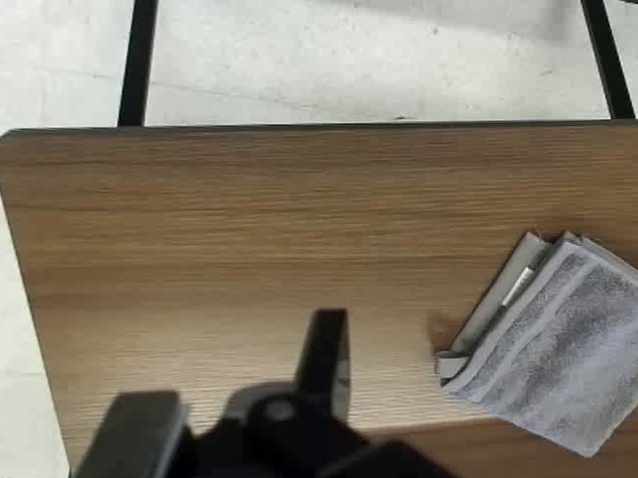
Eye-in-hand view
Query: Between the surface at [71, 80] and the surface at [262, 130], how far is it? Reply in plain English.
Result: I'd say 0.804 m.
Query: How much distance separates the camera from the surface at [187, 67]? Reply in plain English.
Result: The camera is 1.237 m from the surface at [187, 67].
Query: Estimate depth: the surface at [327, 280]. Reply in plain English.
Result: About 0.607 m from the camera.
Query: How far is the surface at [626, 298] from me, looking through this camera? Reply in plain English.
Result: It's roughly 0.600 m from the lens.
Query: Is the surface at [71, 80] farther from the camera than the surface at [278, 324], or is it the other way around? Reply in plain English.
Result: The surface at [71, 80], it's more distant.
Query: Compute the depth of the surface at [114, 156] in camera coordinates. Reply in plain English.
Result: Roughly 0.553 m from the viewpoint.
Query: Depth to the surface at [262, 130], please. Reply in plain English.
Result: Depth: 0.549 m.
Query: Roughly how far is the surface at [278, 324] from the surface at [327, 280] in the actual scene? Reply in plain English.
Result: Close to 0.059 m.
